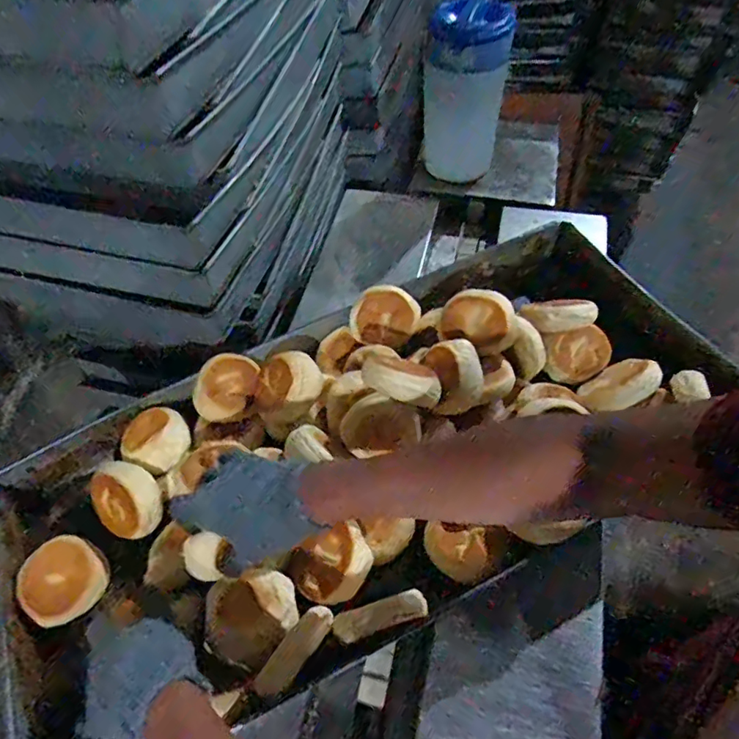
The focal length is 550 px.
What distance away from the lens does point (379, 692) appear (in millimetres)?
567

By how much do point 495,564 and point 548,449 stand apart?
5.27 inches

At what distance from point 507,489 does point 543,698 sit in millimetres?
197

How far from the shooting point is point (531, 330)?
66.8cm

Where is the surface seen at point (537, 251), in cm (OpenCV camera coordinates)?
(23.7, -16.6, 77.2)

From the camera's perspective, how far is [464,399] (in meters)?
0.61

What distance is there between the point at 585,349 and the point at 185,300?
1.736 feet

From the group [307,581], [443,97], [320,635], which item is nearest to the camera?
[320,635]

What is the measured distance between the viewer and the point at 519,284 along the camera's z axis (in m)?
0.81

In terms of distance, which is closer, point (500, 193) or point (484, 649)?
point (484, 649)

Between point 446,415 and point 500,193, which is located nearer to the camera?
point 446,415

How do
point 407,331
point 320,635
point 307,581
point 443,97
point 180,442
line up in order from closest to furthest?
point 320,635 < point 307,581 < point 180,442 < point 407,331 < point 443,97

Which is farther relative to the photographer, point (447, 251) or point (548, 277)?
point (447, 251)

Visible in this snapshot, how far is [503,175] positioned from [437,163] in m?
0.15

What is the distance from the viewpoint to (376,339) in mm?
708

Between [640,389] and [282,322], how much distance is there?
0.53 m

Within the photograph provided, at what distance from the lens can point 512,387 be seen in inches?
25.53

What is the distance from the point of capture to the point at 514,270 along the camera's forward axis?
800 mm

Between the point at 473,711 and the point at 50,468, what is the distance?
559 millimetres

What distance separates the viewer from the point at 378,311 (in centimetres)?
70.9

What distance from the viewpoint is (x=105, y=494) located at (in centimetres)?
63.2

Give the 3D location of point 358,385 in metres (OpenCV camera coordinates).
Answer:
(-0.013, 0.018, 0.625)

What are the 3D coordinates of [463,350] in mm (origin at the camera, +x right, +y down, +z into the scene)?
(106, -22, 615)
